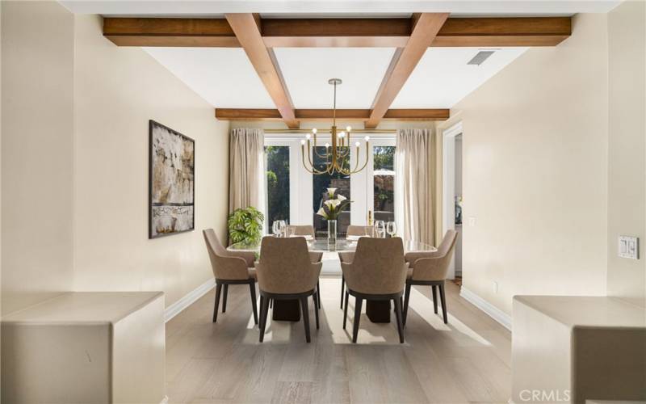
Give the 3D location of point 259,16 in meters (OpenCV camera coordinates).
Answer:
(-0.45, -1.32, 2.59)

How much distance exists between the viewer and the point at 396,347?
9.91ft

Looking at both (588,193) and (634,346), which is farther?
(588,193)

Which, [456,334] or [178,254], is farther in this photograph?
[178,254]

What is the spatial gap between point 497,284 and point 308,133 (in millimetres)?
3631

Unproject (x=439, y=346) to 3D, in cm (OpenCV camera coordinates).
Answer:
(97, 120, 303)

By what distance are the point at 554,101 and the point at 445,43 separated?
98 centimetres

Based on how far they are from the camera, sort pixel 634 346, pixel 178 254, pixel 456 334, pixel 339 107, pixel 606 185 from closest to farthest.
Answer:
pixel 634 346
pixel 606 185
pixel 456 334
pixel 178 254
pixel 339 107

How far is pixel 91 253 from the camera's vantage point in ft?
8.23

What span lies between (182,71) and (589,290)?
403cm

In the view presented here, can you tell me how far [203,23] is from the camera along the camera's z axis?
2.65 metres

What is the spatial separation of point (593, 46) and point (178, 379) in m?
3.57

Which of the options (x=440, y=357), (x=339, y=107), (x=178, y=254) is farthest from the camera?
(x=339, y=107)

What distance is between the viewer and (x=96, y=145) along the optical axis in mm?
2572

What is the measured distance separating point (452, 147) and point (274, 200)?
9.79 feet

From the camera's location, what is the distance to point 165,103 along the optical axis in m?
3.70

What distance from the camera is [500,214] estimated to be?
3732mm

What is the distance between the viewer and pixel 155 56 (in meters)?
3.41

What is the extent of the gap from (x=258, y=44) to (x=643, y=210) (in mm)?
2618

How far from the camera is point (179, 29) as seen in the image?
2656 millimetres

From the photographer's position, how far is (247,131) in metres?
5.90

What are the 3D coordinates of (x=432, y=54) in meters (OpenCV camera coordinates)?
(1.00, -1.34, 3.32)
